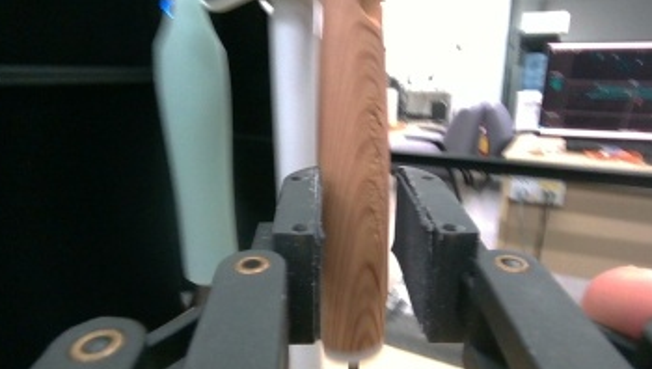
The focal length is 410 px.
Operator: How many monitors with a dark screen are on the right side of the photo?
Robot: One
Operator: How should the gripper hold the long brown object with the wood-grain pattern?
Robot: Keep both jaws pressed evenly on its sides so it doesn't slip or twist.
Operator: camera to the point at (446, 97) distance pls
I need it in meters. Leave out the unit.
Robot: 4.70
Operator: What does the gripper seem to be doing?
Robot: Gripping a wood-grain object
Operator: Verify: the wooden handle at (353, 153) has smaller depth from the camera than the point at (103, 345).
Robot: no
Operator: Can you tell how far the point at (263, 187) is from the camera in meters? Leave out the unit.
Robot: 1.49
